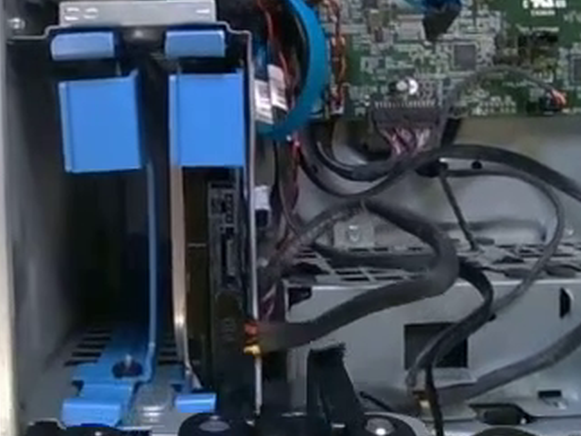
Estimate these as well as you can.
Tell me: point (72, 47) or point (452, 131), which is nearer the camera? point (72, 47)
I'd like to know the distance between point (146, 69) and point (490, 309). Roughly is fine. 15 centimetres
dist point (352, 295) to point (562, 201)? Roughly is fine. 15 centimetres
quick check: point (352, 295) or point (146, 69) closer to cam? point (146, 69)
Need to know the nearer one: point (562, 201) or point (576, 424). point (576, 424)
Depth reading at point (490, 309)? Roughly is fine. 27 centimetres
